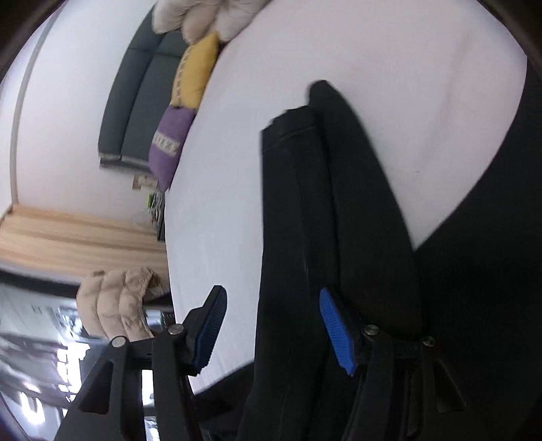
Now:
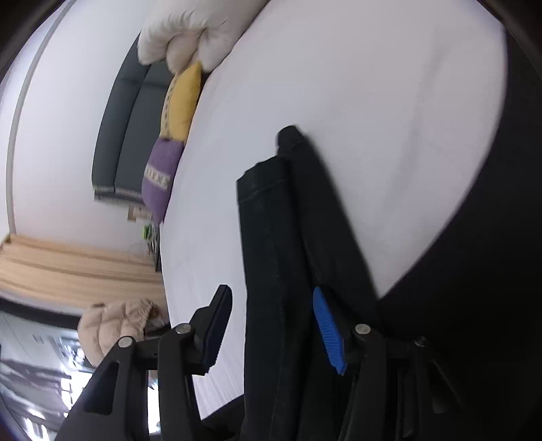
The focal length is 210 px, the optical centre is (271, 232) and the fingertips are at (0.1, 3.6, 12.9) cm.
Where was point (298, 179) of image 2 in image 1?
[329, 131]
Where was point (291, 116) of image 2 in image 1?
[318, 75]
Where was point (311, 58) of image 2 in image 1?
[341, 26]
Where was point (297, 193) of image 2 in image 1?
[329, 144]
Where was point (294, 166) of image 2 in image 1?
[325, 119]
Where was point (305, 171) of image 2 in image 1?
[337, 123]
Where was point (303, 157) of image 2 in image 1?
[336, 109]
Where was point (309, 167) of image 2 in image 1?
[341, 120]
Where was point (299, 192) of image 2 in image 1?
[331, 144]
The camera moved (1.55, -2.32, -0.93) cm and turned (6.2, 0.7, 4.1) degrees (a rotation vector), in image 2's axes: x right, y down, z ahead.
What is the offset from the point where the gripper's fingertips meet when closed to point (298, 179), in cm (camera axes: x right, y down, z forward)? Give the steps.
Match in image 1: (329, 131)
Lens distortion: too large to triangulate
Estimated depth ≈ 15.0 cm
Right of the camera = (x − centre x) × depth / focal length = (298 − 271) × 15.0 / 210 = 1.9 cm
Down from the camera = (y − centre y) × depth / focal length = (179 − 232) × 15.0 / 210 = -3.8 cm
From the fingertips = (right, down, depth) − fingertips = (1.9, -3.8, 15.0) − (0.1, 3.6, 12.9) = (1.8, -7.4, 2.1) cm
Is that point where the fingertips would close? no
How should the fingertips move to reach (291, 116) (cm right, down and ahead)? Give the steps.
Match in image 1: (318, 75)
Lens distortion: too large to triangulate
Estimated depth ≈ 18.1 cm
Right of the camera ≈ 2.0 cm
Down from the camera ≈ -11.3 cm
From the fingertips = (right, down, depth) − fingertips = (2.0, -11.3, 18.1) − (0.1, 3.6, 12.9) = (1.9, -14.9, 5.2) cm
Is that point where the fingertips would close? no
